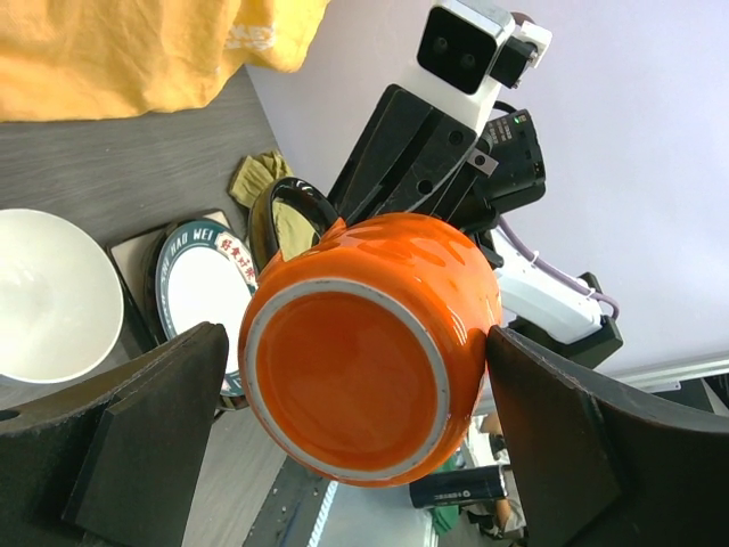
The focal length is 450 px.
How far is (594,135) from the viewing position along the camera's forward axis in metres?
0.748

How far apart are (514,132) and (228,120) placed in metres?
0.526

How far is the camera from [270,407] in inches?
5.72

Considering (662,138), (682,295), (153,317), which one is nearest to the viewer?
(153,317)

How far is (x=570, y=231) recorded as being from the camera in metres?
0.816

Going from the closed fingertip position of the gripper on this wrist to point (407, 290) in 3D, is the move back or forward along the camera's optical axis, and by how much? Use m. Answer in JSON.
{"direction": "back", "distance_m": 0.025}

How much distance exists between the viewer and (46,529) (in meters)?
0.067

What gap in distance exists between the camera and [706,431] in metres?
0.057

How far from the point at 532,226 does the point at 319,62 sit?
1.612 ft

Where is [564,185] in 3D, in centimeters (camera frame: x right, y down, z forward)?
(35.1, -16.0, 78.6)

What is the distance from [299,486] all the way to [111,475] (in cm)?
59.0

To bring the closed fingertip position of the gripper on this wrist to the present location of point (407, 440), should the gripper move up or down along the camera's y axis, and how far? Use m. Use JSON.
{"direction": "down", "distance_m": 0.032}

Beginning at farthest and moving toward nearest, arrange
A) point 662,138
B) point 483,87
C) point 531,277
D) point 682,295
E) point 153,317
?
point 682,295 → point 662,138 → point 531,277 → point 153,317 → point 483,87

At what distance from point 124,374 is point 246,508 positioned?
0.488 metres

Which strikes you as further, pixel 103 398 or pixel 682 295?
pixel 682 295

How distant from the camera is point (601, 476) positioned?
7.8 cm

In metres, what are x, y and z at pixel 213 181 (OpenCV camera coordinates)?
(-0.212, -0.131, 0.623)

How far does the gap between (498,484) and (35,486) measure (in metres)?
0.996

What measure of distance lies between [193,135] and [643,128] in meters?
0.704

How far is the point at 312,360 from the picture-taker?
0.138 metres

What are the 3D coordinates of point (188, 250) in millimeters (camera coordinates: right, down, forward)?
(-194, -28, 489)

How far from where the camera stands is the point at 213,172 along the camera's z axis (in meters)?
0.629

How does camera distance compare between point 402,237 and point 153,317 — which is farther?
point 153,317

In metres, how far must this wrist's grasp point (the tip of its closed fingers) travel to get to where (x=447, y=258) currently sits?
0.041

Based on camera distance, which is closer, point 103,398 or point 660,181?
point 103,398

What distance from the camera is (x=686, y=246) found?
783mm

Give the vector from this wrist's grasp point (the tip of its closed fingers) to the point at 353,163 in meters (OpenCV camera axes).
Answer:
(-0.003, -0.083, 0.107)
